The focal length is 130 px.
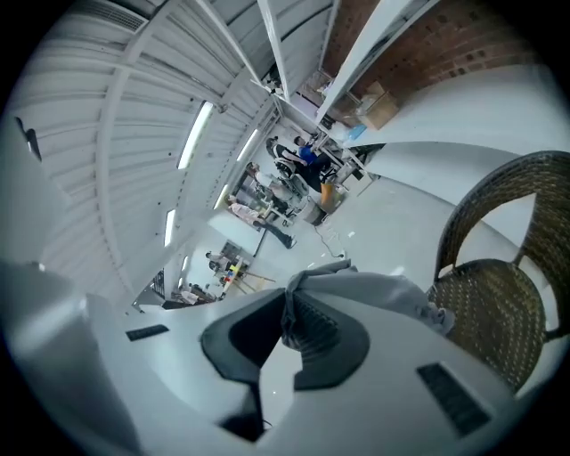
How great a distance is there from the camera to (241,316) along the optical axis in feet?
0.21

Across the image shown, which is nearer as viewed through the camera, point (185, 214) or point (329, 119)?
point (329, 119)

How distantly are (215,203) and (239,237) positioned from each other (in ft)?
5.39

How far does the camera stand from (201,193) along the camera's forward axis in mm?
3946

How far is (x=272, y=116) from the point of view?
4.25 m

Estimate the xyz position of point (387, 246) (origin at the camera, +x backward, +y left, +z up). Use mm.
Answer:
(-907, -758, -167)

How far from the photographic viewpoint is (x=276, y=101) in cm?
323.1

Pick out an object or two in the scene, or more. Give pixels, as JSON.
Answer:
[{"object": "chair", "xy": [499, 295]}, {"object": "cloth", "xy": [374, 289]}]

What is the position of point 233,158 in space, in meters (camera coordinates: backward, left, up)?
(-4.252, 1.996, 2.325)

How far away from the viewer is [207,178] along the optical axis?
3689 mm

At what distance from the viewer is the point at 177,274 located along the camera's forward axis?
4.60 meters

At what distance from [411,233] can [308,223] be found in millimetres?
1885

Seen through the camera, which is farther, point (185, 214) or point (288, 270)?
point (185, 214)

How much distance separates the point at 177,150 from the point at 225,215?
11.393 ft

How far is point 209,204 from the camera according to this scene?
4.89 meters

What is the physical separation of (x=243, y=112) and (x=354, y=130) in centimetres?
346.2

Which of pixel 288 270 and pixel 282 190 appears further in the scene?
pixel 282 190

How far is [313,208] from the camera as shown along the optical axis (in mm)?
2044
